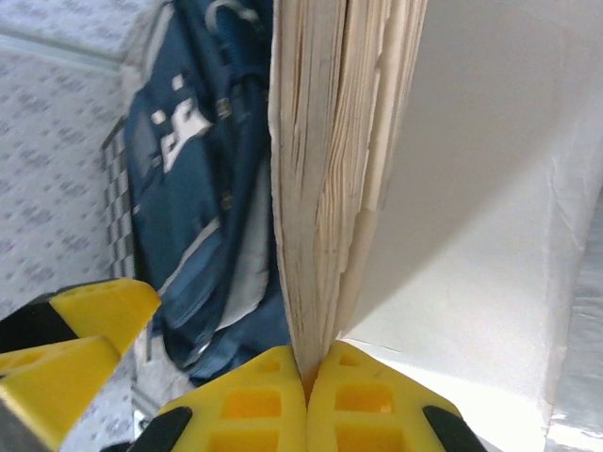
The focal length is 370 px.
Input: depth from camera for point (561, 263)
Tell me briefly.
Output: Looks like 20.0 cm.
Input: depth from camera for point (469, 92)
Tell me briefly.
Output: Looks like 23.5 cm.
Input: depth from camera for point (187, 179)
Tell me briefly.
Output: Looks like 38.3 cm.
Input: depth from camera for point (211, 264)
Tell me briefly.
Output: Looks like 34.5 cm.
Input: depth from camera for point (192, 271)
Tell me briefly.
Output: Looks like 38.6 cm.
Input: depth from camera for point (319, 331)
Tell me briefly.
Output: Looks like 8.3 cm.
